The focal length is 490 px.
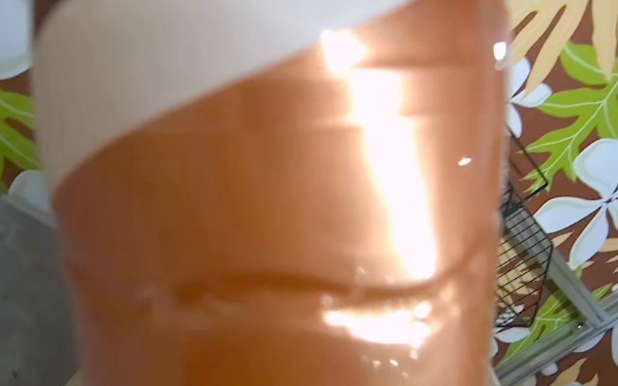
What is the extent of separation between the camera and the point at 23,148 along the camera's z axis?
51.9 cm

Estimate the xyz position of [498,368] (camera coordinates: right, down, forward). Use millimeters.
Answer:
(354, 308, 927)

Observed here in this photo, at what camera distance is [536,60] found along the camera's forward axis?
0.572 metres

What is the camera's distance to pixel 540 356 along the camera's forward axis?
899 millimetres

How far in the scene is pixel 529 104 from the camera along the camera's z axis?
606 mm

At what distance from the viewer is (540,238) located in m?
0.706

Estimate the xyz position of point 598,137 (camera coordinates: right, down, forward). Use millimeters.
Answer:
(380, -68, 655)

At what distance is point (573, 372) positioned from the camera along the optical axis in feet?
2.857

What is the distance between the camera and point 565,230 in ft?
2.451

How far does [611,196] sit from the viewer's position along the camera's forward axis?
0.722 m

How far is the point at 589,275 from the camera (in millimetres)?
820

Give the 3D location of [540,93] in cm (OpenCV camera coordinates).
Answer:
(27.8, -11.3, 59.9)
